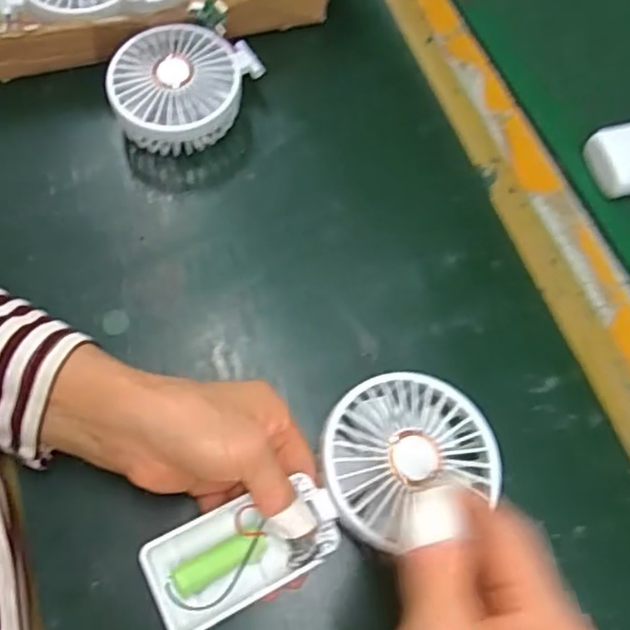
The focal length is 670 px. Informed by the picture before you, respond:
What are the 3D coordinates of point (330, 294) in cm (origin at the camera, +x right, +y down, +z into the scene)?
(0.7, -1.5, 42.1)

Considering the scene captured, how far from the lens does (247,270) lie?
0.422 metres

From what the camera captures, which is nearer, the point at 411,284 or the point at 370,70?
the point at 411,284

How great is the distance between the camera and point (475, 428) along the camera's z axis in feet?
1.190

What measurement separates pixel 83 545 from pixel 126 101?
10.69 inches

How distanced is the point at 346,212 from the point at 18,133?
0.797 ft

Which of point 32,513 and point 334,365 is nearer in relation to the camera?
point 32,513

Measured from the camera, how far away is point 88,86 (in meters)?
0.467

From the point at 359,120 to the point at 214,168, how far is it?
10.7 centimetres

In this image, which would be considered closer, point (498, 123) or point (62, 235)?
point (62, 235)

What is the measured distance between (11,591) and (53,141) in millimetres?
303

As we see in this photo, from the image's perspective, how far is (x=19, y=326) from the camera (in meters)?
0.333

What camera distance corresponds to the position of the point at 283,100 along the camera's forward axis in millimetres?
468

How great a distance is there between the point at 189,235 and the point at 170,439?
0.549 feet

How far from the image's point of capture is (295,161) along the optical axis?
0.454m

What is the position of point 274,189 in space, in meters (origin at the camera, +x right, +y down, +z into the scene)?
(-0.030, -0.087, 0.446)

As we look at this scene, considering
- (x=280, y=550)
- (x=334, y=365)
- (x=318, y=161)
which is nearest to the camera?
(x=280, y=550)

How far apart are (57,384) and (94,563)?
0.355 feet

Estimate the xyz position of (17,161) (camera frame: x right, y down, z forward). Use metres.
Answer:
(-0.210, -0.109, 0.436)

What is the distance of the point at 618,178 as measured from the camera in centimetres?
45.7

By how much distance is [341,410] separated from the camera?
35.3cm

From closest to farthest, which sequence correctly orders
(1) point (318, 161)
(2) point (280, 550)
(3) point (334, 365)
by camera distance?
(2) point (280, 550) < (3) point (334, 365) < (1) point (318, 161)

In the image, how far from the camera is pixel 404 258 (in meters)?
0.433
